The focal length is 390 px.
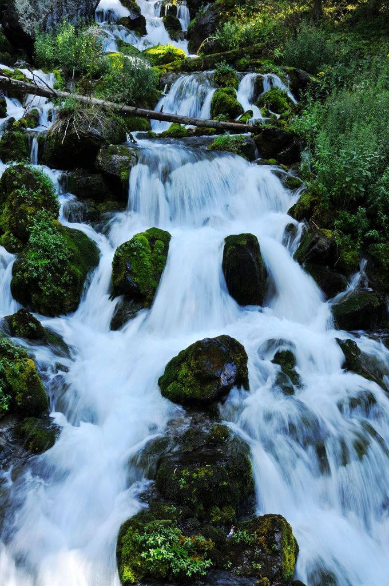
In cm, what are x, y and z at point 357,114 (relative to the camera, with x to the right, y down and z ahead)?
(355, -389, 849)

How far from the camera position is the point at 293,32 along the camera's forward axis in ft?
55.9

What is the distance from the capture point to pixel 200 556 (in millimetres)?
2984

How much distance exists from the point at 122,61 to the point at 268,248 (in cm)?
979

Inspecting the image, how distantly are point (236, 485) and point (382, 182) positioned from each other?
19.5 ft

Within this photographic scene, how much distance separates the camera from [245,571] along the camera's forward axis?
2936 mm

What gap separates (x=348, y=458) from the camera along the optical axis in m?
4.32

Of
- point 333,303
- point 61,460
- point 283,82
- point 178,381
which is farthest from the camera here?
point 283,82

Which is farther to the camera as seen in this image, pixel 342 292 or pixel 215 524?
pixel 342 292

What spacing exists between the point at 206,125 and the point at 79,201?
5.02 meters

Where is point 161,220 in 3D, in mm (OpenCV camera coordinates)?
(-760, -1656, 8844)

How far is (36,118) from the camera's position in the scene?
11266mm

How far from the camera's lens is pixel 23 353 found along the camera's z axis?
4777mm

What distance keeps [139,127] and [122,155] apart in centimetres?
320

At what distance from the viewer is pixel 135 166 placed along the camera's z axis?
912cm

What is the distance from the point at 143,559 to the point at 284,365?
338 cm

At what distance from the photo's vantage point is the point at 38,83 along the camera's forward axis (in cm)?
1321

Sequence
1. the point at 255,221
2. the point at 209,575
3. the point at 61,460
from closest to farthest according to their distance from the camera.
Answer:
the point at 209,575 < the point at 61,460 < the point at 255,221

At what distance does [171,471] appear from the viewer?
12.5ft

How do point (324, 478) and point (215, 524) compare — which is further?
point (324, 478)

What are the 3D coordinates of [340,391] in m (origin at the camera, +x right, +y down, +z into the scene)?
(1.96, 1.32, 5.23)

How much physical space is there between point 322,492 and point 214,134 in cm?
1034
